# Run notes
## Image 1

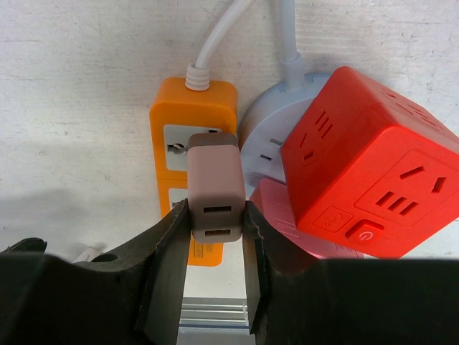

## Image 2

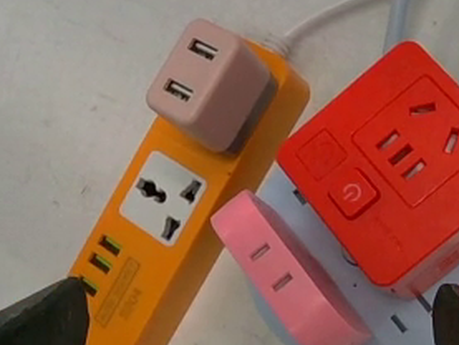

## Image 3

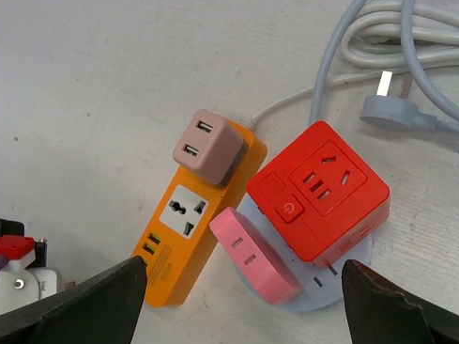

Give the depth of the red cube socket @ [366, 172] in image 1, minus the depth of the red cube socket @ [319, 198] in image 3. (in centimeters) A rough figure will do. -10
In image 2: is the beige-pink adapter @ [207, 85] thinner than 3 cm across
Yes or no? No
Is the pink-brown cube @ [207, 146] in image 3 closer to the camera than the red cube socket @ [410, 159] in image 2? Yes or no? No
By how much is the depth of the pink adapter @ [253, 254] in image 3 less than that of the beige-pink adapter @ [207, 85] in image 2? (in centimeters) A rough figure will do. 3
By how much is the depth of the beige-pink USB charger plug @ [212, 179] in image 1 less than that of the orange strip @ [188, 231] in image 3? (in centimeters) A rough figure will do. 17
